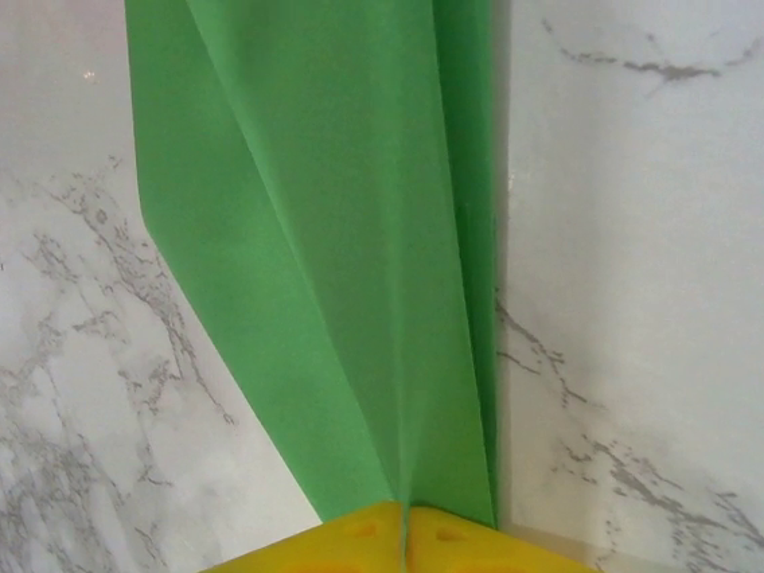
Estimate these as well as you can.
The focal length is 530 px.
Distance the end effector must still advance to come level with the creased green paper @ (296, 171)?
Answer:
1.0in
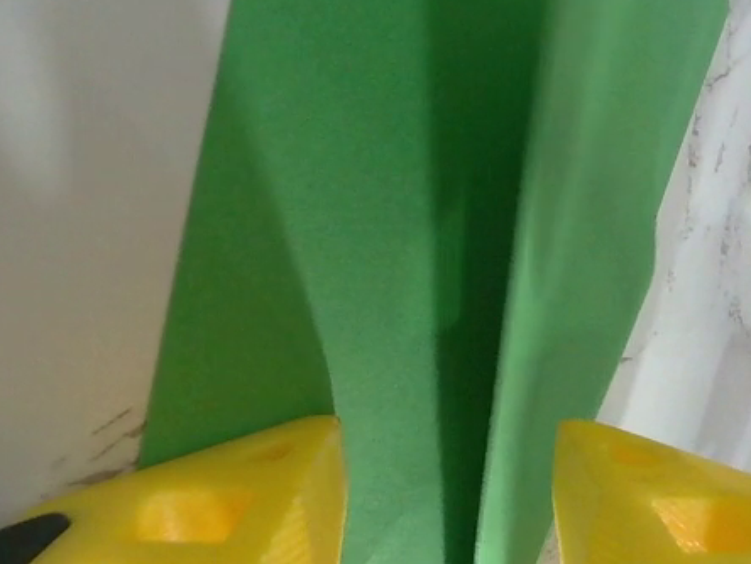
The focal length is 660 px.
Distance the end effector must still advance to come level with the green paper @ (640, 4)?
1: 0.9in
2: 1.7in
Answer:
2: 1.7in
